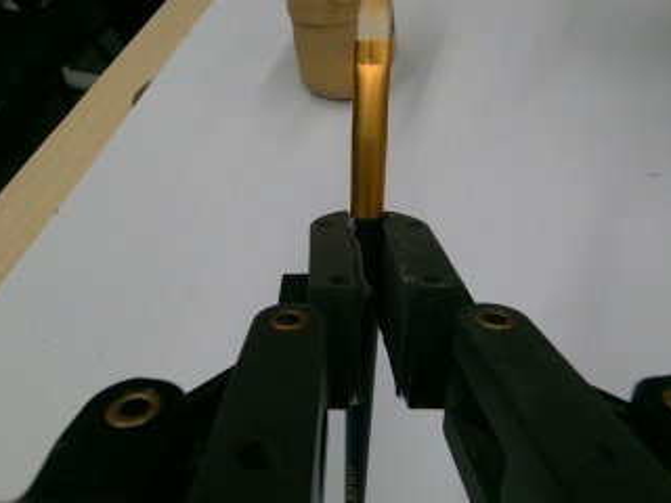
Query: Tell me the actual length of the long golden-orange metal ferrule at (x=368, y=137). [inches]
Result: 1.3 in.
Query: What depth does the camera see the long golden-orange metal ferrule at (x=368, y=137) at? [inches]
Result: 3.4 in.
